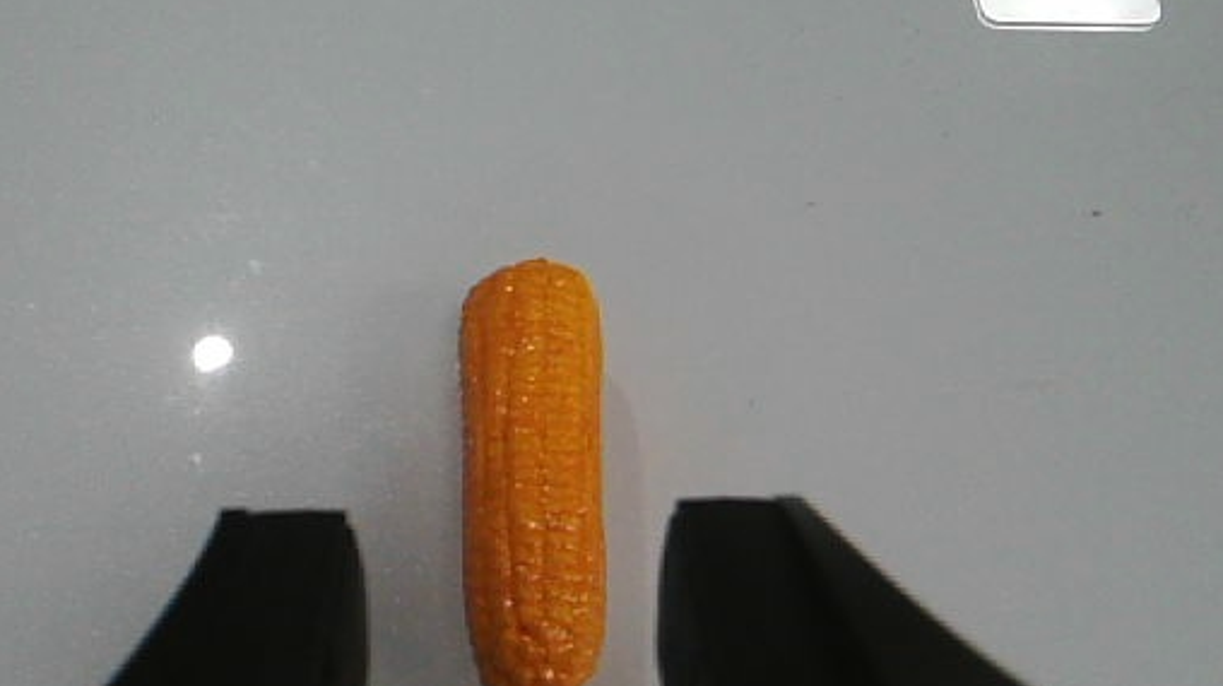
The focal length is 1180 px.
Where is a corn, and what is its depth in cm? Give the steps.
Pixel: (530, 340)
Endpoints: (466, 500), (600, 498)
Apparent size = sqrt((600 - 466)^2 + (500 - 498)^2) = 134 px
Real size ≈ 3.7 cm
Depth = focal length * real size / apparent size = 1180 * 3.7 / 134 = 32.6 cm
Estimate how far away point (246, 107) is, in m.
0.454
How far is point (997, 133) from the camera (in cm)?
44.3
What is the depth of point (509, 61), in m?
0.466
